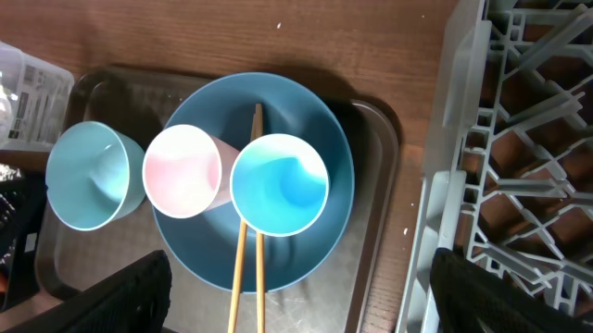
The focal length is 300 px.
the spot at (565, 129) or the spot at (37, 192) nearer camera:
spot at (565, 129)
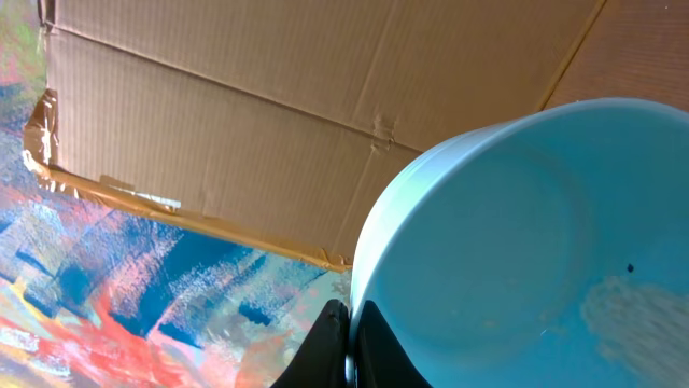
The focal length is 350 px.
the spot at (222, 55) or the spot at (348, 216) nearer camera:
spot at (222, 55)
